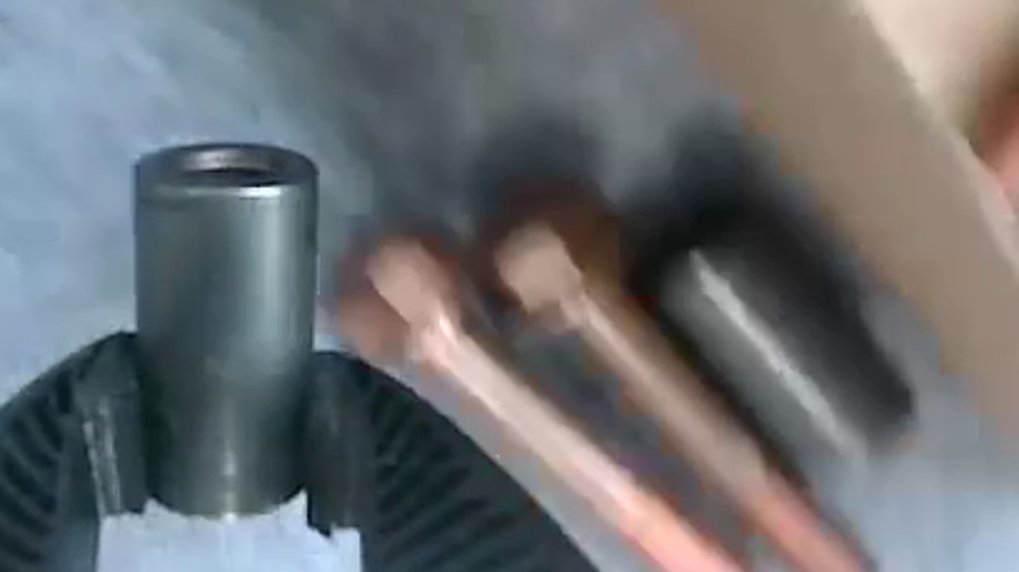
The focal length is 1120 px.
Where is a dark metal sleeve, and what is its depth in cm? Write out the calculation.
Location: (226, 213)
Edges: (226, 146), (226, 515)
Size in pixels = 515 - 146 = 369 px
Physical size ≈ 3.8 cm
Depth = focal length · physical size / size in pixels = 1120 · 3.8 / 369 = 11.5 cm
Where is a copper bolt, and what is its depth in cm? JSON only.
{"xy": [553, 261], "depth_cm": 13.6}
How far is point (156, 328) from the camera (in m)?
0.11
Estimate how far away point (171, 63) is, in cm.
14.3
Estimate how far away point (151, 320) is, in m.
0.11
